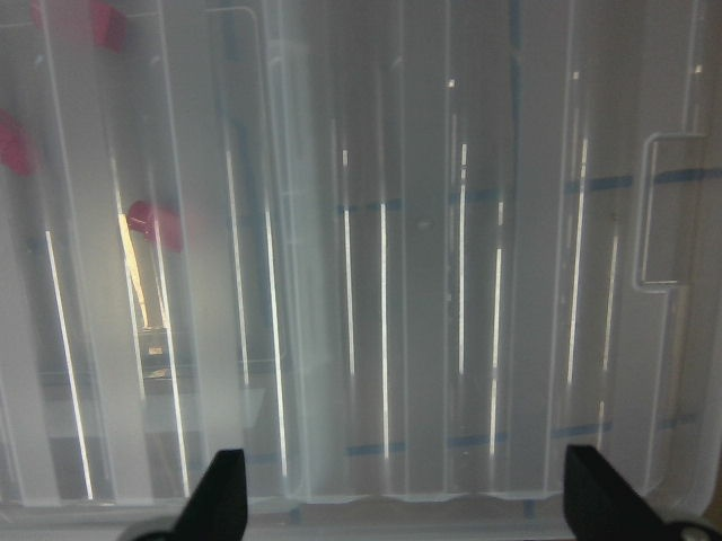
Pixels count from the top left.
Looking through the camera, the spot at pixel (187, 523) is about 109 millimeters away.
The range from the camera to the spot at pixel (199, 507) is 114 millimeters.
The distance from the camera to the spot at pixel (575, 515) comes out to 138 millimeters.
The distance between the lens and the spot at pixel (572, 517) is 141 millimeters.
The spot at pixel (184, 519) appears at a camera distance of 110 millimeters.
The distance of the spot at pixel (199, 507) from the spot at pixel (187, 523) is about 5 millimeters.
